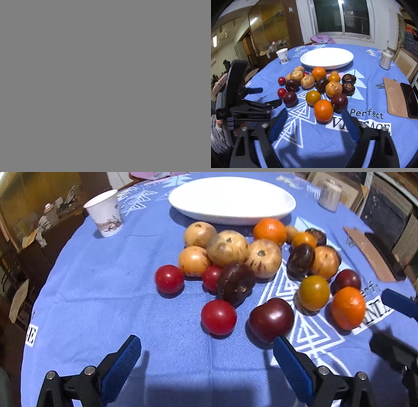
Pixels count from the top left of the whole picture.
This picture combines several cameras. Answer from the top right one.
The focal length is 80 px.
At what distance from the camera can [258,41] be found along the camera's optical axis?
4.206 ft

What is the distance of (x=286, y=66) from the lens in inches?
15.87

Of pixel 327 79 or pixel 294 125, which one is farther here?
pixel 327 79

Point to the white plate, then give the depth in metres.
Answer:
(327,58), 0.394 metres

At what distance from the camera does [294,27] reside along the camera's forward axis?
108.6 cm

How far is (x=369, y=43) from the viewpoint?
0.995m

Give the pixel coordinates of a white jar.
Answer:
(385, 60)

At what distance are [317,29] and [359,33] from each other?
83.0cm

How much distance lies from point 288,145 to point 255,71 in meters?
1.950

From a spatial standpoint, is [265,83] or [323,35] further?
[323,35]

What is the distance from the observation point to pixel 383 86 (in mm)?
202

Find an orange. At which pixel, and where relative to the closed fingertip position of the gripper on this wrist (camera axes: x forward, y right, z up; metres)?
[323,111], offset (0.013, 0.015, -0.005)

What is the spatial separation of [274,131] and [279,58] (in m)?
0.452

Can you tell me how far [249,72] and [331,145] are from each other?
228.0cm

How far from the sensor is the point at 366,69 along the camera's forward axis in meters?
0.288

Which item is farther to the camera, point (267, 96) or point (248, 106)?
point (267, 96)

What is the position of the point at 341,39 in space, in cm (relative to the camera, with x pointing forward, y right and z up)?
(119.4, 48.5, 88.2)

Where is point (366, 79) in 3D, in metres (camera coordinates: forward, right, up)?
(0.242, 0.187, 0.031)

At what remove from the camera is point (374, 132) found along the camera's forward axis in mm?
55

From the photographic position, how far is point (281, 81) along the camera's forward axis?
10.77 inches
